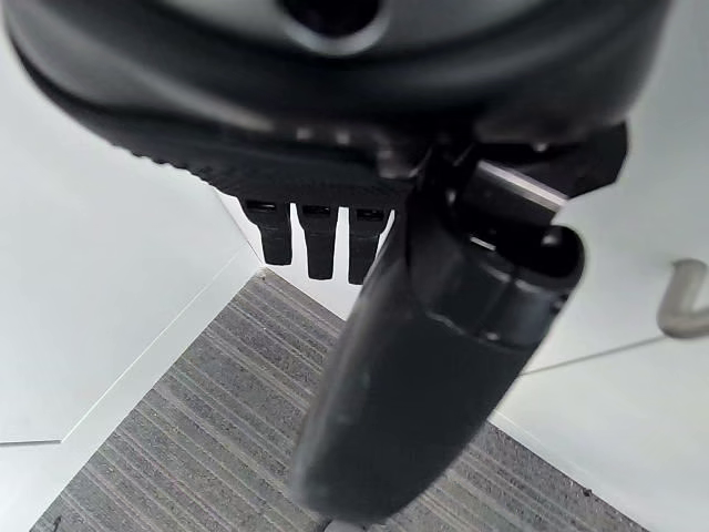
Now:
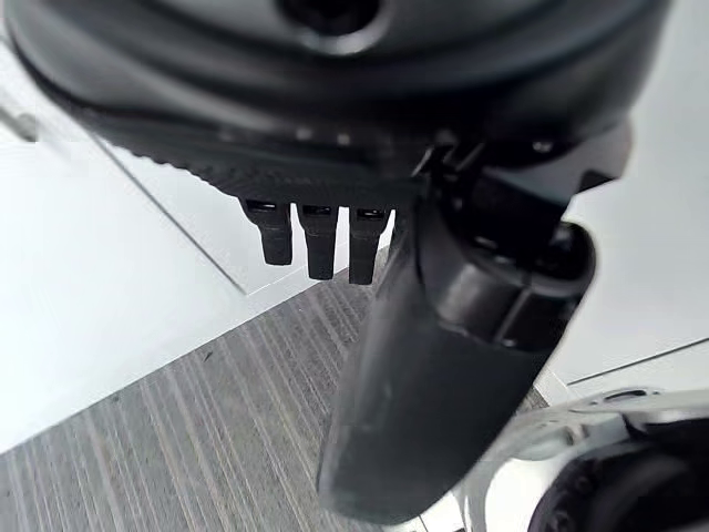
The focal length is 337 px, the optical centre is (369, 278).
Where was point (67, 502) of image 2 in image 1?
out of view
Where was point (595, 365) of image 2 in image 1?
hidden
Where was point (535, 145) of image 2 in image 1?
on the gripper
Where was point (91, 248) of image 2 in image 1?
out of view
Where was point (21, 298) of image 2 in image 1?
out of view
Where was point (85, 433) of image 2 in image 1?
out of view
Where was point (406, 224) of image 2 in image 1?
on the gripper
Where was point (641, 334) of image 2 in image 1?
hidden
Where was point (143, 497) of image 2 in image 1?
out of view
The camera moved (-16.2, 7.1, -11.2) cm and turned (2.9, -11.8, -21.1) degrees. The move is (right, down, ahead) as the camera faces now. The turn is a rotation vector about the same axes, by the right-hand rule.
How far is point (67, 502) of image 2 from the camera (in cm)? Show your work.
Same point in image 1: out of view, so can't triangulate
Depth: about 66.9 cm
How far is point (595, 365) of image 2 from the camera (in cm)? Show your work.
Same point in image 1: hidden, so can't triangulate
Depth: about 47.4 cm
